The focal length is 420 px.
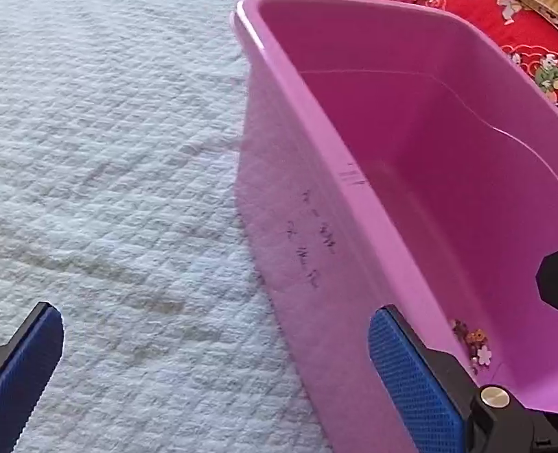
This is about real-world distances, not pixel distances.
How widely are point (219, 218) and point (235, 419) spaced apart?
0.580 ft

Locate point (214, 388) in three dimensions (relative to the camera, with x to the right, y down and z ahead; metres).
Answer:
(-0.044, 0.119, 0.288)

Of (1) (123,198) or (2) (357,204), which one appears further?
(1) (123,198)

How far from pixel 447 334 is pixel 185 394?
204 millimetres

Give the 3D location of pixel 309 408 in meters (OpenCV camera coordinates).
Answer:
(0.026, 0.137, 0.297)

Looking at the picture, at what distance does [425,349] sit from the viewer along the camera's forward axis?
95 mm

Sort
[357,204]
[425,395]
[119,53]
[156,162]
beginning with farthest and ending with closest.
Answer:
[119,53]
[156,162]
[357,204]
[425,395]

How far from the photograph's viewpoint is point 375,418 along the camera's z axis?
205 millimetres

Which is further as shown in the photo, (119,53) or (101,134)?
(119,53)

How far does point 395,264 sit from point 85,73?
442 mm

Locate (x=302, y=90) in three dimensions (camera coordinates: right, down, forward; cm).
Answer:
(1.3, -6.6, 20.0)

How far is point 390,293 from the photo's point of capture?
0.15m

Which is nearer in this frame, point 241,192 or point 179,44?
point 241,192

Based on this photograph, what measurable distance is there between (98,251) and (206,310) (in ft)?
0.33

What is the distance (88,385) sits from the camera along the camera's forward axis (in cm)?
26.3

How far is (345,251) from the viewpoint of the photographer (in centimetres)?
20.2

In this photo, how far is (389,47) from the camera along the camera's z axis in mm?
340

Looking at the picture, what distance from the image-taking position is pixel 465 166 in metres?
0.39

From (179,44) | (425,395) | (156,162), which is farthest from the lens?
(179,44)

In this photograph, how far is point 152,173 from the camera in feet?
1.26

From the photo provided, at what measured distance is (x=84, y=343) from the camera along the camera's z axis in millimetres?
279

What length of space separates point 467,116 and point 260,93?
0.22 meters

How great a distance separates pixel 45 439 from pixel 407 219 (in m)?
0.39
